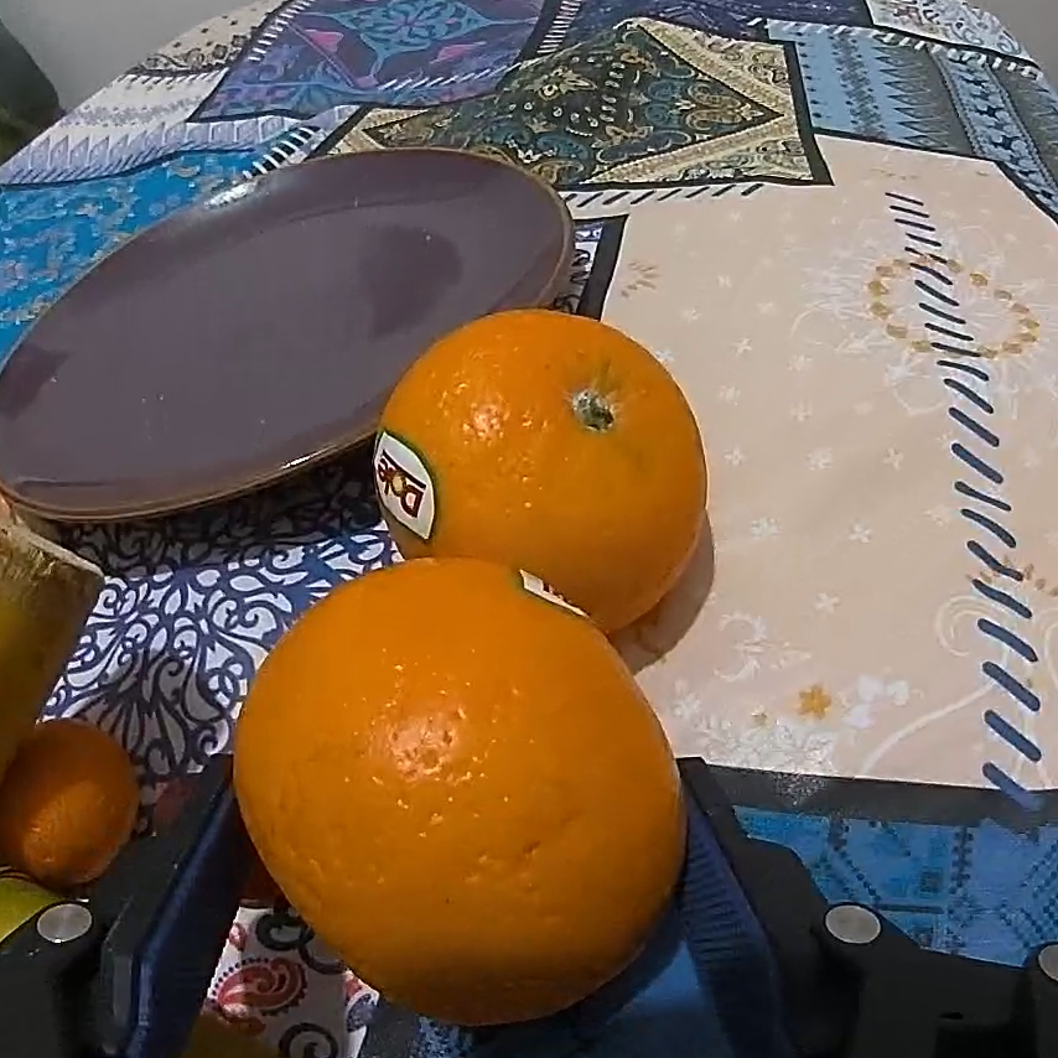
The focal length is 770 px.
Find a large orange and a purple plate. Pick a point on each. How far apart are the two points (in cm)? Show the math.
Large orange: at (457, 786), depth ≈ 7.9 cm
Purple plate: at (237, 345), depth ≈ 22.5 cm
Gap across the image ≈ 11.8 cm
Depth gap = 22.5 - 7.9 = 14.6 cm
Distance = √(gap across the image² + depth gap²) = √(11.8² + 14.6²) = 18.8 cm
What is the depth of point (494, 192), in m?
0.23
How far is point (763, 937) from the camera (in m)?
0.07
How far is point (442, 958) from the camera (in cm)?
7.9
